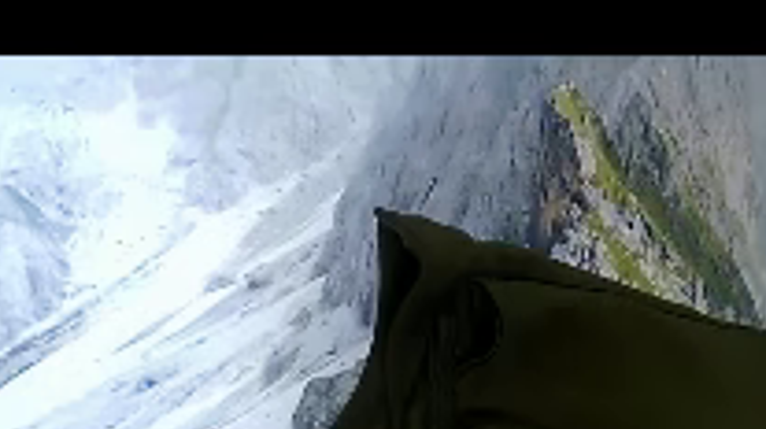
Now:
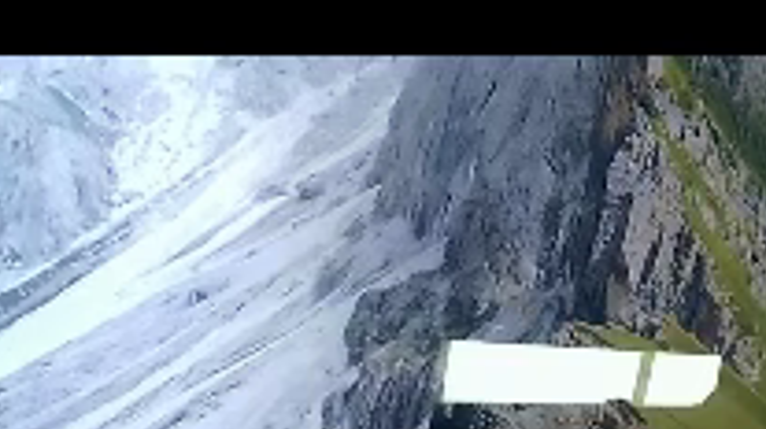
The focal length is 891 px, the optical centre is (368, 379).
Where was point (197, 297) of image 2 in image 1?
[147, 384]
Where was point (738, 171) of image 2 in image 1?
[672, 263]
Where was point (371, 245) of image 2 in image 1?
[319, 333]
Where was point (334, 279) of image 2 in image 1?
[283, 365]
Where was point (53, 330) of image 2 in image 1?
[3, 418]
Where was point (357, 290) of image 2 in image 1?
[305, 375]
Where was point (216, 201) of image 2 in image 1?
[166, 292]
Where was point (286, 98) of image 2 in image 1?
[235, 195]
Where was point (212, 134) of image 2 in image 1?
[163, 229]
